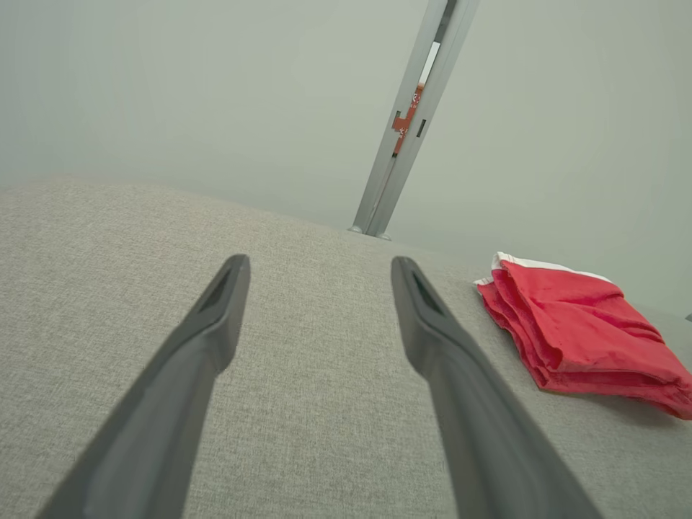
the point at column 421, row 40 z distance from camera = 63.2 cm
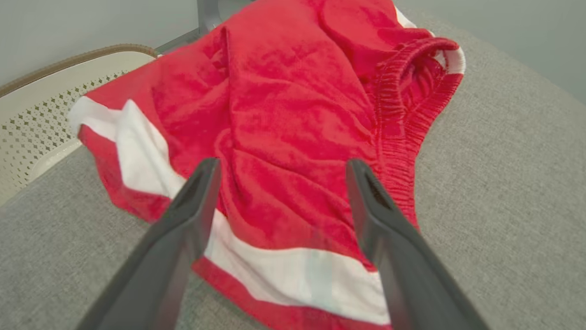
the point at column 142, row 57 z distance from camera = 51.0 cm
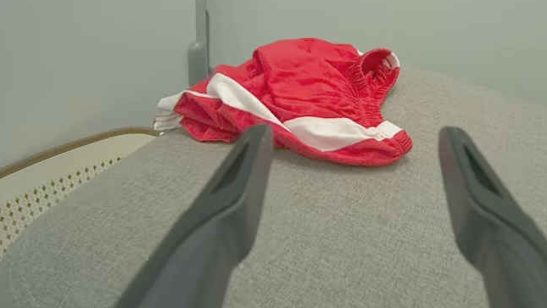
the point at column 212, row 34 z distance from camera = 111.2 cm
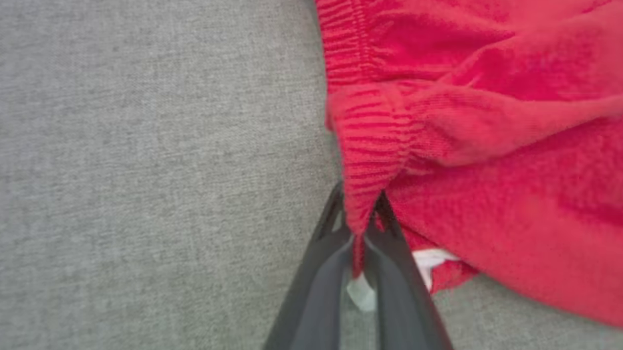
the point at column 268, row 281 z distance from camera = 10.7 cm
